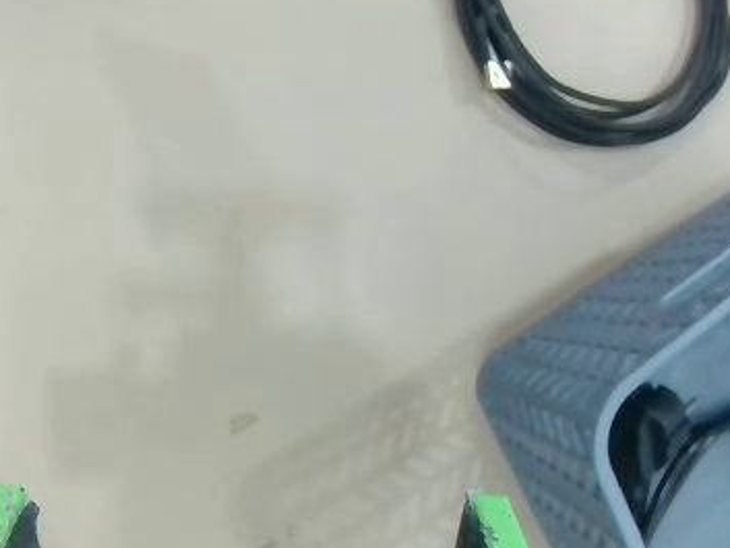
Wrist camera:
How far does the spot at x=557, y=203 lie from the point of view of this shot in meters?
It's about 0.349 meters away.

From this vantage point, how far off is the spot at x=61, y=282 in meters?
Somewhere near 0.300 meters.

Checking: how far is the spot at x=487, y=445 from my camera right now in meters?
The spot at x=487, y=445 sits about 0.343 meters away.

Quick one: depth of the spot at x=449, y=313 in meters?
Around 0.337 meters.

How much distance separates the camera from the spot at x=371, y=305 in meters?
Looks like 0.329 meters.

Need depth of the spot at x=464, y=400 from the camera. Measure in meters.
It's about 0.340 meters away.

